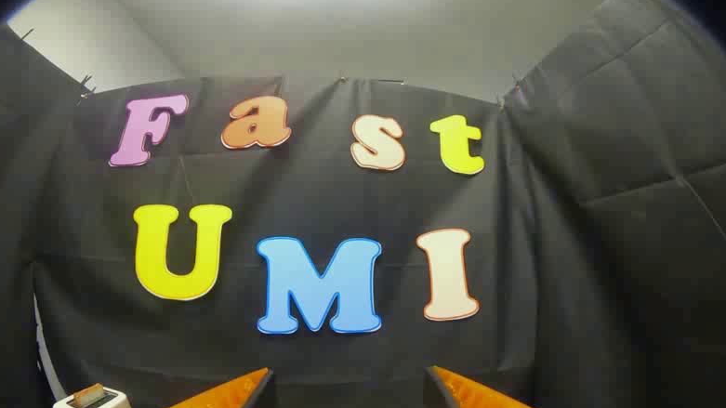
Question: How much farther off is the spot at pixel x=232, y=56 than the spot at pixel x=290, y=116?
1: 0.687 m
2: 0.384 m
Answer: 1

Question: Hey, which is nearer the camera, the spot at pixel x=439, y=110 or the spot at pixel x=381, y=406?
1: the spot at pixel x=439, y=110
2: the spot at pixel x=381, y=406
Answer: 2

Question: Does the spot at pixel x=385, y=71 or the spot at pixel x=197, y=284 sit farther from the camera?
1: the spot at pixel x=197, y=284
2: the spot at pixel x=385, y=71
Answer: 2

